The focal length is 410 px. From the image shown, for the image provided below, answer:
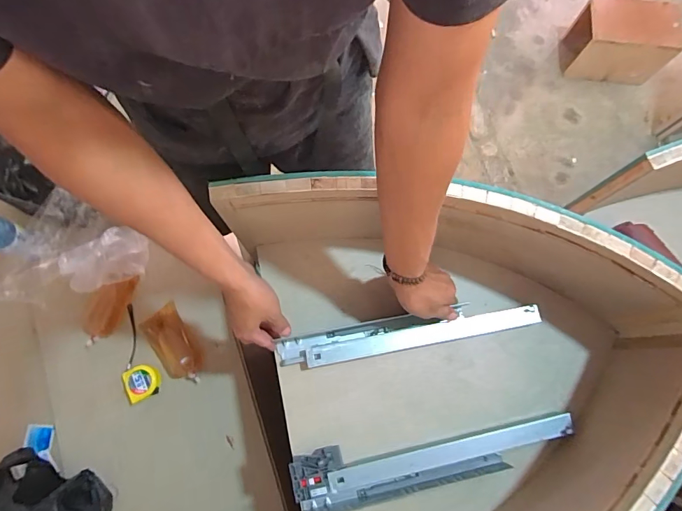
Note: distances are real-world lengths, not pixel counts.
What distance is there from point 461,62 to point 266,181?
10.92 inches

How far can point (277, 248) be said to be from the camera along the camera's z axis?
2.221ft

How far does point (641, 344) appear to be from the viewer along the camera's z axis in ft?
1.890

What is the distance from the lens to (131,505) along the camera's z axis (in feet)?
2.707

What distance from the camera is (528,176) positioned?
5.155ft

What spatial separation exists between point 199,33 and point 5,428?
104.8cm

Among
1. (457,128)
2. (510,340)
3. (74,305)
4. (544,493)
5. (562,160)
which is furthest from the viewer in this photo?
(562,160)

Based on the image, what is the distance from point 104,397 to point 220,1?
87.4cm

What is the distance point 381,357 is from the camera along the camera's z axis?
25.29 inches

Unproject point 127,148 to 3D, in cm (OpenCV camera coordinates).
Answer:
(-19.1, -9.6, 37.6)

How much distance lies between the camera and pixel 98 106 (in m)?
0.349

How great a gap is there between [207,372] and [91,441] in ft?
0.867

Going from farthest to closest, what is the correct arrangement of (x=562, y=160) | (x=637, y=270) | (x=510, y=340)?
(x=562, y=160) → (x=510, y=340) → (x=637, y=270)

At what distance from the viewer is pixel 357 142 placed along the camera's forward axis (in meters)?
0.656

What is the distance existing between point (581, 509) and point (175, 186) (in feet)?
1.915

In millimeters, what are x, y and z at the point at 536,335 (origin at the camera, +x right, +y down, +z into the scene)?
(319, 131, 663)

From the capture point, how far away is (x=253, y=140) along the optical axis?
0.513m

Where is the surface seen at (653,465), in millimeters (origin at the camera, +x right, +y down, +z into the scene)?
(336, 226, 432)

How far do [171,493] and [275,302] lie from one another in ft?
1.889

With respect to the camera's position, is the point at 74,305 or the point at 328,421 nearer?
the point at 328,421

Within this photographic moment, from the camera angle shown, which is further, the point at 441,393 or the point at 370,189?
the point at 441,393

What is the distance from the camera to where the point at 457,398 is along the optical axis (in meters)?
0.615

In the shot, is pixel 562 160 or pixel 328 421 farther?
pixel 562 160
